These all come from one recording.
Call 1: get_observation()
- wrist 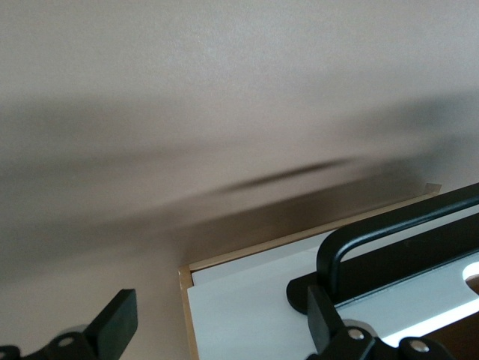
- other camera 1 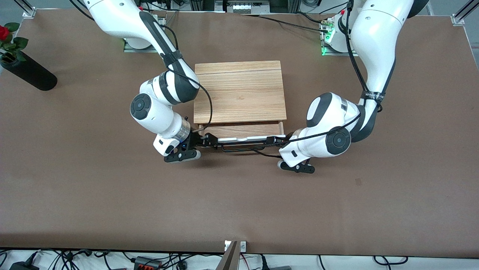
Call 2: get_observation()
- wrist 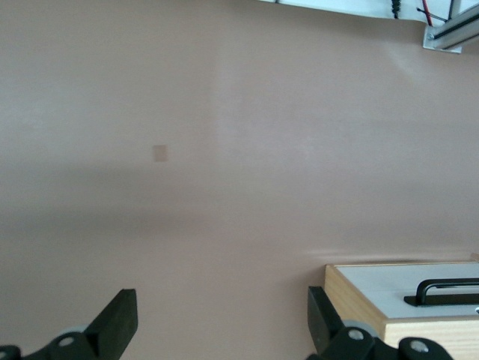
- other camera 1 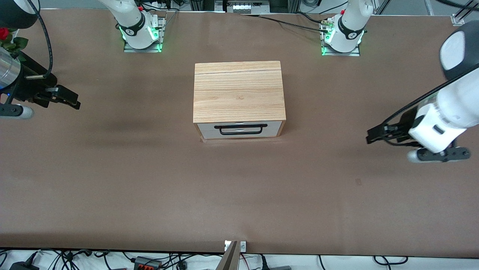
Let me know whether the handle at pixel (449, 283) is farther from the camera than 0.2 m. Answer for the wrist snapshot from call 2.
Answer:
yes
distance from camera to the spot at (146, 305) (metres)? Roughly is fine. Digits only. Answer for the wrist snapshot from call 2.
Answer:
0.56
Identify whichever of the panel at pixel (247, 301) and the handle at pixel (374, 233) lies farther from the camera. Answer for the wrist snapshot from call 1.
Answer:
panel
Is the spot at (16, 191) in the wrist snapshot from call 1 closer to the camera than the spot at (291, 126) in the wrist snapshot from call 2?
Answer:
yes
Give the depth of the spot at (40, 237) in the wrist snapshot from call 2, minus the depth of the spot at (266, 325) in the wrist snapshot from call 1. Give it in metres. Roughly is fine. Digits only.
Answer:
0.31
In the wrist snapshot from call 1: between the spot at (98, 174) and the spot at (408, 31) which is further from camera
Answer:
spot at (408, 31)
